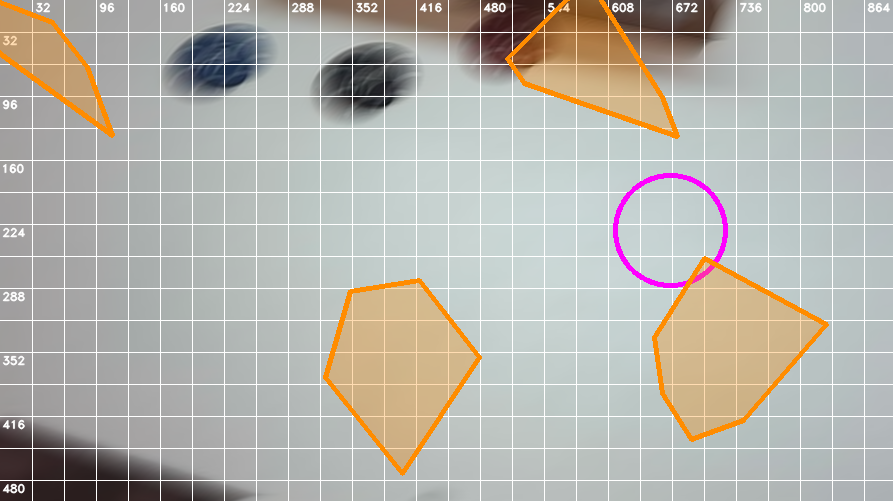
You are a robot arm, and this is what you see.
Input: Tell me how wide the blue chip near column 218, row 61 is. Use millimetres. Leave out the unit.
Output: 39
